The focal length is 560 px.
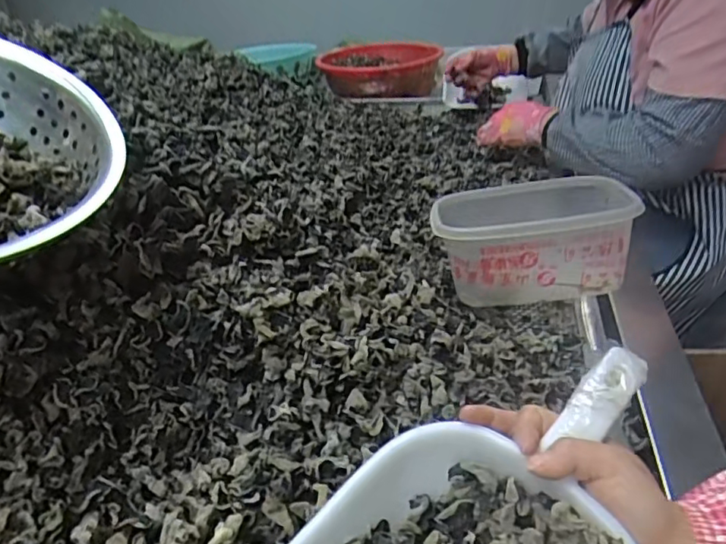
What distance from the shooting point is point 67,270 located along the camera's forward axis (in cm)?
42.2

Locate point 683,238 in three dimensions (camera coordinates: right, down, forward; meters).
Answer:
(0.458, -0.047, 0.792)

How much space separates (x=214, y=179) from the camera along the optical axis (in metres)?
0.487

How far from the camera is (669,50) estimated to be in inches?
26.41

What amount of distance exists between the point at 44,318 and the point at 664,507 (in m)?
0.420

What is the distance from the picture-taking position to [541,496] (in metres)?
0.310

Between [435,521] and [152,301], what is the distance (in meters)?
0.261

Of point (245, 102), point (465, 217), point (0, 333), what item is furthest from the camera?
point (245, 102)

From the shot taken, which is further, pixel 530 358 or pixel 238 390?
pixel 530 358

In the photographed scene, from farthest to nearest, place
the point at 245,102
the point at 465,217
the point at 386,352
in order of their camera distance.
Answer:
the point at 245,102 > the point at 465,217 > the point at 386,352

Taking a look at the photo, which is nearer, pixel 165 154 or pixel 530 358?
pixel 165 154

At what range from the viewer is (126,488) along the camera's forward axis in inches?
14.84

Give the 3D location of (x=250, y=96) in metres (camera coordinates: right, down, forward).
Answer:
(-0.223, -0.348, 1.104)

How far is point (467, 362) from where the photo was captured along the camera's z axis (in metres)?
0.482

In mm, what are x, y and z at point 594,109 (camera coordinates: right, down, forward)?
(324, -228, 777)

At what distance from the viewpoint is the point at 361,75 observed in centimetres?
132.9

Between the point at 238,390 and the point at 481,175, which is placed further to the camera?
the point at 481,175

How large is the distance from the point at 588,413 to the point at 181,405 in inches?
11.04

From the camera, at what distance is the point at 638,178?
72.3 cm

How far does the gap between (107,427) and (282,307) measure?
0.501 feet

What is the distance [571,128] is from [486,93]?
18.99 inches

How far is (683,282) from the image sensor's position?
31.60 inches

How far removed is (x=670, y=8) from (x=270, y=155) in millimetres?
545
